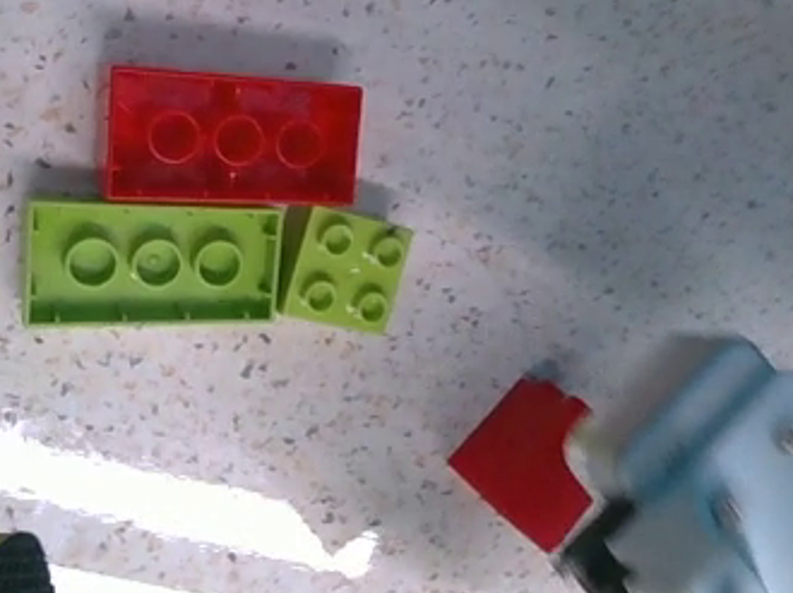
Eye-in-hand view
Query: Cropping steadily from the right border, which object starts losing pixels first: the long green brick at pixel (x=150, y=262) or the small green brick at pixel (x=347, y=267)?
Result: The small green brick.
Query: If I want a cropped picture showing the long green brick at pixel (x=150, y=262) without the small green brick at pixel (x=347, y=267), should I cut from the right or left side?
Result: Right.
